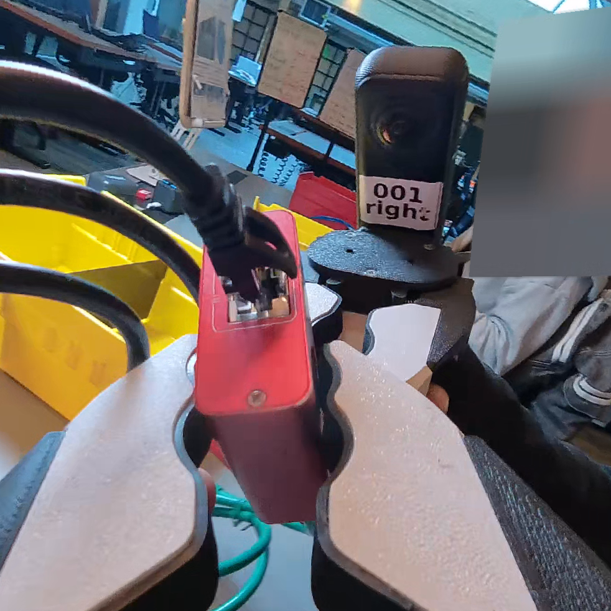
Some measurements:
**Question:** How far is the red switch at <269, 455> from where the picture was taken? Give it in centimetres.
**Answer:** about 10.6 centimetres

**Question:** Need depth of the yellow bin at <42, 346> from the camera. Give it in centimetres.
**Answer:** about 35.0 centimetres

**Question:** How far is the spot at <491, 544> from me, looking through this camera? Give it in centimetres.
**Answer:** about 7.1 centimetres

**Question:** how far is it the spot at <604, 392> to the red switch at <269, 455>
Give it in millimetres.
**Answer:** about 1061 millimetres

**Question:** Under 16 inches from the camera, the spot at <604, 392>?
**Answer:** nope

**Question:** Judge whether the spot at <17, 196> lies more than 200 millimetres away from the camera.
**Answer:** nope

